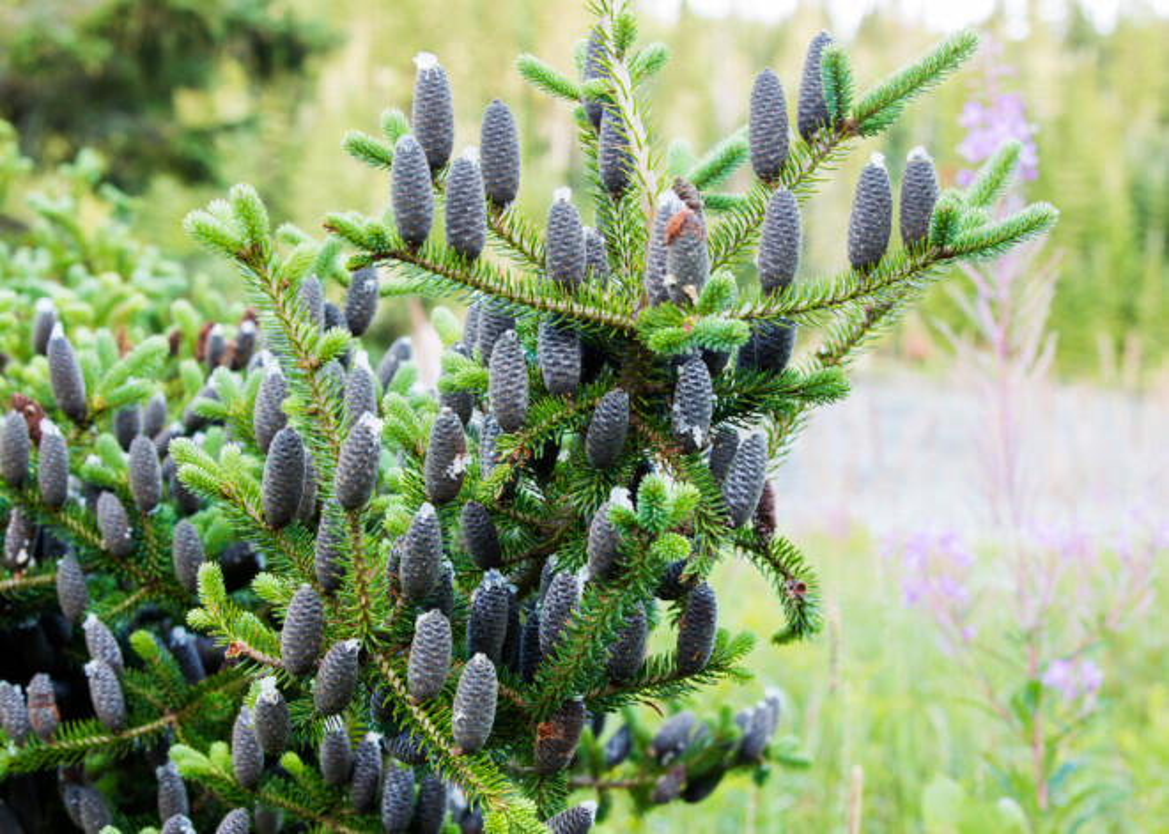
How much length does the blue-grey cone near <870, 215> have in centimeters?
Roughly 6.5 cm at its longest.

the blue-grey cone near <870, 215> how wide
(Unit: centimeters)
roughly 2.2 cm

